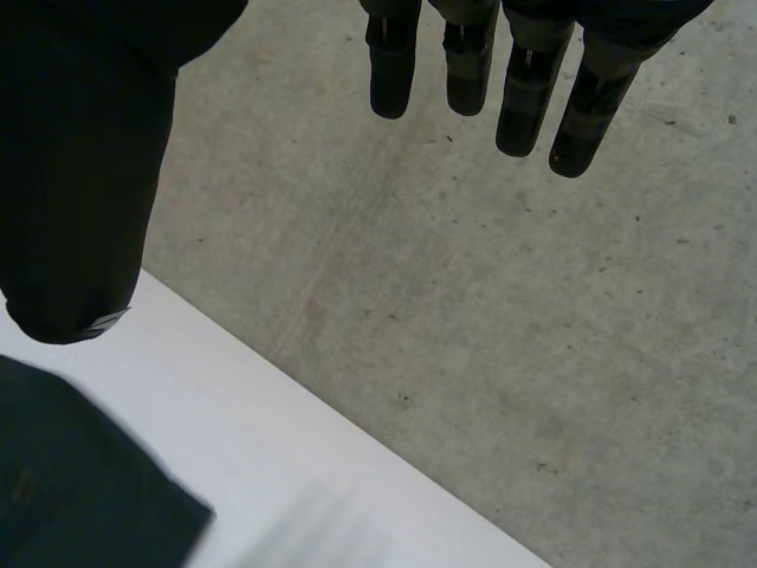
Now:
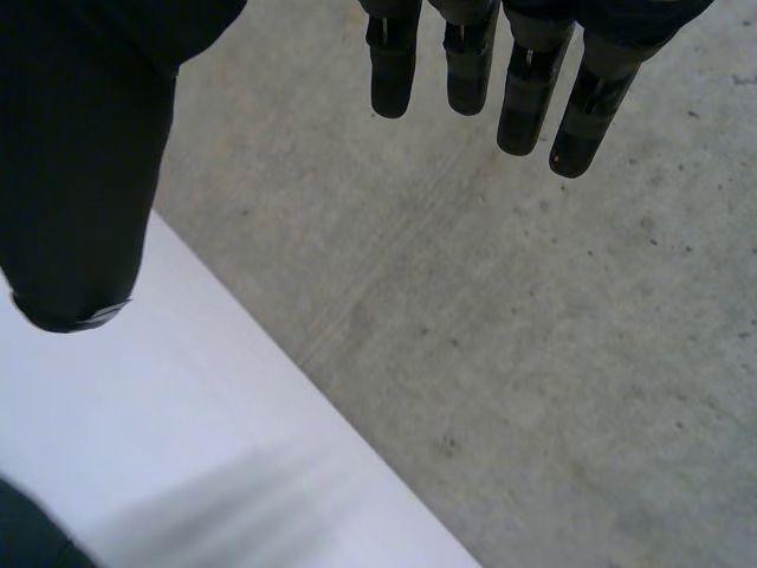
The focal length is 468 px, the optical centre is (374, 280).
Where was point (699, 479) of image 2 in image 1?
[589, 384]
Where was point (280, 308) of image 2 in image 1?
[246, 315]
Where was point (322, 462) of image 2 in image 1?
[301, 430]
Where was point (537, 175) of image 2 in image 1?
[434, 172]
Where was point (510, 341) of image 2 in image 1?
[435, 307]
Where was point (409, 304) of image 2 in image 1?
[351, 293]
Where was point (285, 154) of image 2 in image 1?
[225, 184]
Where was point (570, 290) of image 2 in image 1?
[473, 258]
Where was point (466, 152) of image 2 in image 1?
[375, 160]
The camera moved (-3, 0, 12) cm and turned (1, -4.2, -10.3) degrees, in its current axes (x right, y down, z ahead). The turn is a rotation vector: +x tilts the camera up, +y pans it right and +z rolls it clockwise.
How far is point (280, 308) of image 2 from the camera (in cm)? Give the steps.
Match in image 1: (246, 315)
Lens distortion: small
With the camera's turn undone = (246, 315) rotated by (-1, 4.2, 10.3) degrees = (277, 302)
Parallax in y = 302 − 308 = -6 px, too small to triangulate
Depth ≈ 64.1 cm
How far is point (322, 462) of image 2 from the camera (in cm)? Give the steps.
Match in image 1: (301, 430)
Lens distortion: small
With the camera's turn undone = (301, 430) rotated by (-1, 4.2, 10.3) degrees = (309, 425)
Parallax in y = 425 − 462 = -37 px
Pixels from centre = 425 − 280 = 145 px
Depth = (focal length × move down − pixels from centre × move ahead) / parallax = (468 × 0 − 145 × 12) / (-37) = (0 − 1740) / (-37) = -1740 / (-37) = 47.0 cm
